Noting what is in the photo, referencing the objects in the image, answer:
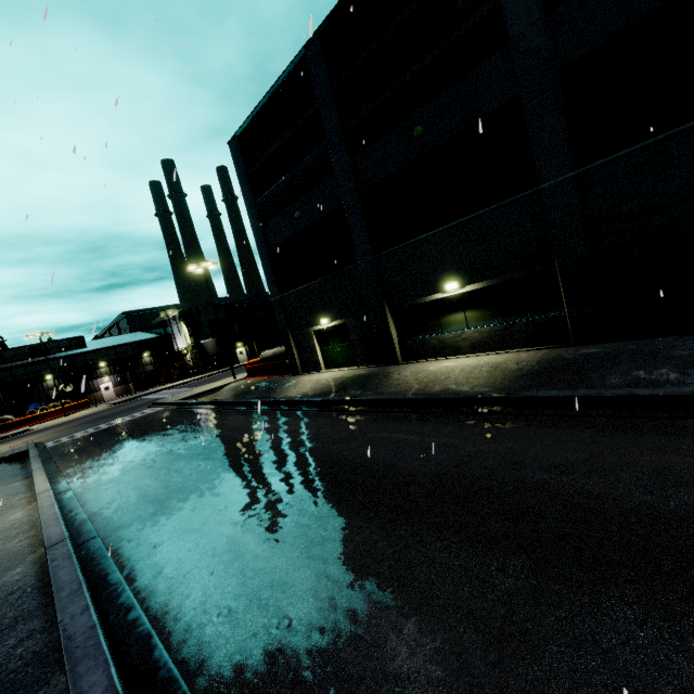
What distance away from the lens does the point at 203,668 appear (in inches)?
127

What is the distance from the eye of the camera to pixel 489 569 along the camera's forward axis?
3498 millimetres

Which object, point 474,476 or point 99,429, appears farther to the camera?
point 99,429

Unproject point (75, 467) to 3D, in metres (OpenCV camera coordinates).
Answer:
(-10.19, 4.54, 13.02)

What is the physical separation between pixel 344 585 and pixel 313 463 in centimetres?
369

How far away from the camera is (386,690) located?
8.66ft

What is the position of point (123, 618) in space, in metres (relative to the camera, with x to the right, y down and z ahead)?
(-2.63, 3.19, 4.08)

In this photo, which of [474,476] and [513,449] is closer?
[474,476]

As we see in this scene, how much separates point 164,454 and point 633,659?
1220cm

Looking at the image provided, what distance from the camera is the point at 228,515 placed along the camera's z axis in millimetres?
6098

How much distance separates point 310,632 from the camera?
3314 millimetres

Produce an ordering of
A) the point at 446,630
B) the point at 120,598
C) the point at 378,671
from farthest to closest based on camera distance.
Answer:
the point at 120,598 → the point at 446,630 → the point at 378,671

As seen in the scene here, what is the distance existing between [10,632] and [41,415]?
45936 millimetres

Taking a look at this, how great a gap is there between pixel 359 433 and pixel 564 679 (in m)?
6.30

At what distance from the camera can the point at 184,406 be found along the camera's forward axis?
22.2 metres

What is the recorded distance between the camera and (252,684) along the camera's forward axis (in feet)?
9.70

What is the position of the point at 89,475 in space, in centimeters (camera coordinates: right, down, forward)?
(-843, 421, 1136)

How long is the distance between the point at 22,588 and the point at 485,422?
885 centimetres

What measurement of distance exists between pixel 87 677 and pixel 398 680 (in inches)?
110

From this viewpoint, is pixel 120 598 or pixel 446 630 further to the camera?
pixel 120 598

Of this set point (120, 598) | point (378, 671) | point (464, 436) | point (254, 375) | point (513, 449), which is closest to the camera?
point (378, 671)

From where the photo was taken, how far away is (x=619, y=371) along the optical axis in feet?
26.7

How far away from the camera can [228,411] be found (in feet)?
54.1
